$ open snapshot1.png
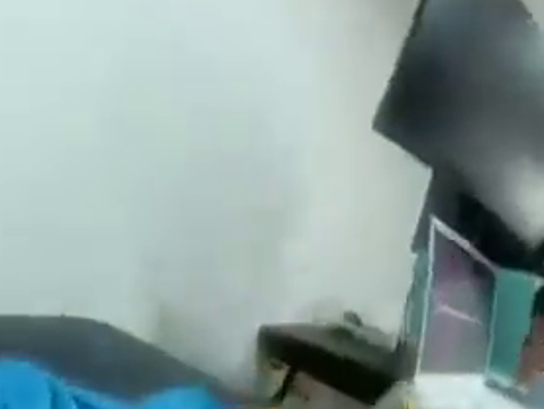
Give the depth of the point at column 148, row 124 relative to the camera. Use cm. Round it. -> 81
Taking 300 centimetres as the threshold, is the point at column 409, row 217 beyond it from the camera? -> Nope
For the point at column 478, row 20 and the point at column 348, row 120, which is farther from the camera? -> point at column 348, row 120
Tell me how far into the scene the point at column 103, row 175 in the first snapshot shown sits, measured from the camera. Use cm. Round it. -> 74
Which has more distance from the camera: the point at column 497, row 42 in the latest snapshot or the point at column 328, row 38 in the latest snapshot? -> point at column 328, row 38 in the latest snapshot
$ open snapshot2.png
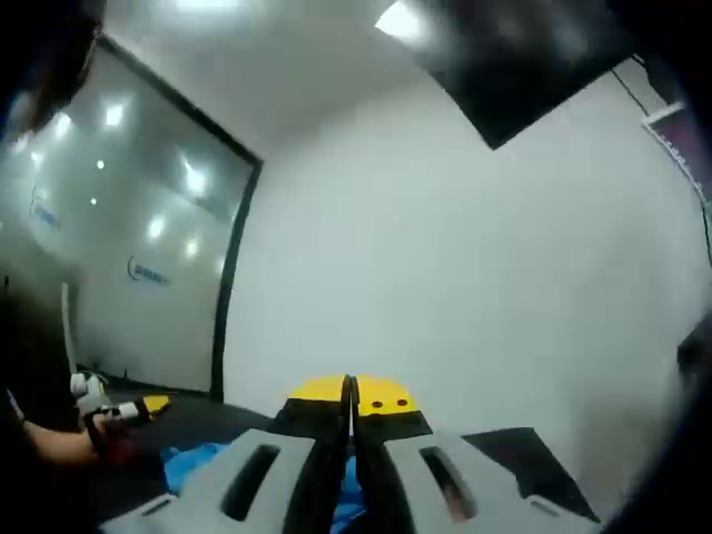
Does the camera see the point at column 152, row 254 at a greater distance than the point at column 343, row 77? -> Nope
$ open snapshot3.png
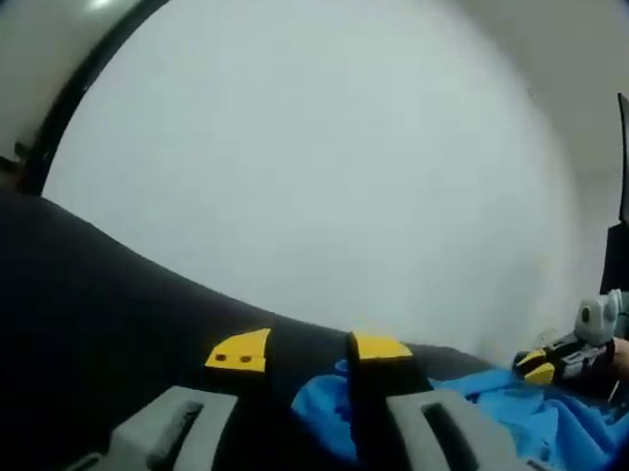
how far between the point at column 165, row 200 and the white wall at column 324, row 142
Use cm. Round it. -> 34
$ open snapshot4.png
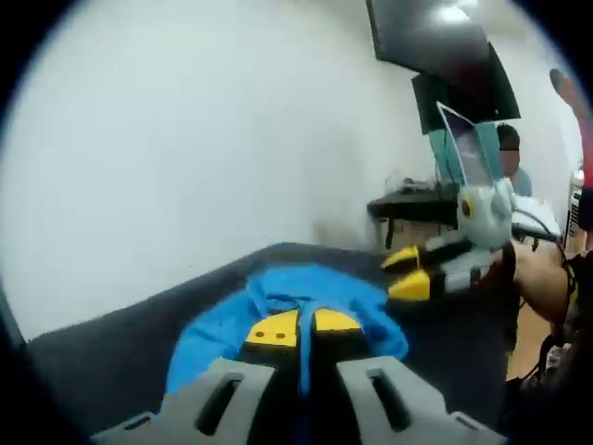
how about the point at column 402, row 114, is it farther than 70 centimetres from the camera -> Yep
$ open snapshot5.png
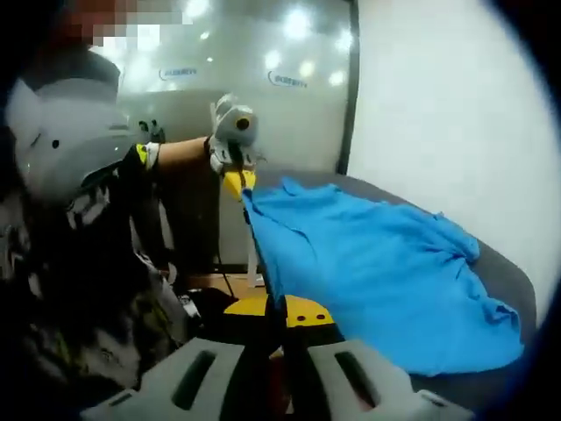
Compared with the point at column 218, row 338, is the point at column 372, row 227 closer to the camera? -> Nope
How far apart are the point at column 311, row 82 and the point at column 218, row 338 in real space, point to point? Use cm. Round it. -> 123
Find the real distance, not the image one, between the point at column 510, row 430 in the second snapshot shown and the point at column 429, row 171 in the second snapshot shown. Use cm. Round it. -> 86
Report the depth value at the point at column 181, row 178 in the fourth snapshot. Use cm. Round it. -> 46
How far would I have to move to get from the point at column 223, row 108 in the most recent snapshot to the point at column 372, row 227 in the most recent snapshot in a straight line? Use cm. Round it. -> 33
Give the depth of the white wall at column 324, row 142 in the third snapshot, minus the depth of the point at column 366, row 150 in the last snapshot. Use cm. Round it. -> -47
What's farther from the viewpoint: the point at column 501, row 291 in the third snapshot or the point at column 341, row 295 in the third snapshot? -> point at column 501, row 291 in the third snapshot
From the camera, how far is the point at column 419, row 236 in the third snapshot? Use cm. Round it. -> 57
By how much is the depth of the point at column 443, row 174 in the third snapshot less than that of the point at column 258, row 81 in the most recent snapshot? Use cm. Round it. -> 27
